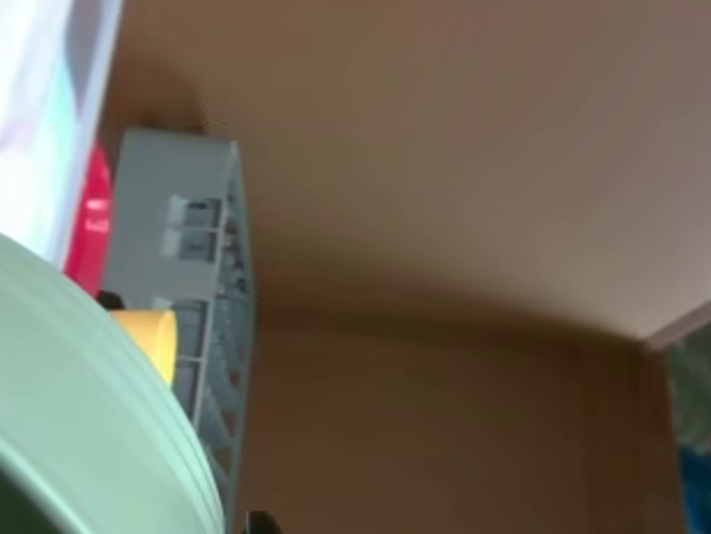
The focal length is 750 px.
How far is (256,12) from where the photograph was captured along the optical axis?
0.59m

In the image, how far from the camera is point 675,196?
2.759 ft

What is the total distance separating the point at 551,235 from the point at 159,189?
499mm

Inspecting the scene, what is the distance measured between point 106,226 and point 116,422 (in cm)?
52.4

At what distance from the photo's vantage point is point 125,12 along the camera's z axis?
1.940 ft

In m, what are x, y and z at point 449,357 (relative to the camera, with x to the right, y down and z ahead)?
(0.153, 0.155, 1.305)

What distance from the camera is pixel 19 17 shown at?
0.774 feet

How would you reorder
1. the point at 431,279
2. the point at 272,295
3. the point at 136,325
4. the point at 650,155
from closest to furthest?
the point at 136,325 → the point at 650,155 → the point at 431,279 → the point at 272,295

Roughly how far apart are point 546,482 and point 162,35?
37.25 inches

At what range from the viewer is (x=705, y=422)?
2879 mm

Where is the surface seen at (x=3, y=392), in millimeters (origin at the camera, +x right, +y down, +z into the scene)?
(-29, 10, 58)

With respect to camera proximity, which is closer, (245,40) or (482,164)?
(245,40)

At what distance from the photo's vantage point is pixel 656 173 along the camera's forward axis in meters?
0.80

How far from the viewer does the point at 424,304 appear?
3.804 feet

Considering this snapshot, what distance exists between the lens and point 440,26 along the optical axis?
1.989 feet

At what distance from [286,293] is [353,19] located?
615 millimetres

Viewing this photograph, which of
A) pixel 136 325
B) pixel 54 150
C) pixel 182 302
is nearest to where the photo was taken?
pixel 54 150

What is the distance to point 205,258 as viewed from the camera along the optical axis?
618 millimetres

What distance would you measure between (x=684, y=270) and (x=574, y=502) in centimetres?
43.6

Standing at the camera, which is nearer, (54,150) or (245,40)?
(54,150)

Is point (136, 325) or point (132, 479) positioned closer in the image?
point (132, 479)

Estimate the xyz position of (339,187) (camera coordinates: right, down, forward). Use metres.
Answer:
(-0.021, -0.088, 0.848)

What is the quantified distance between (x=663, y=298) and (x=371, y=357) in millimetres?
452
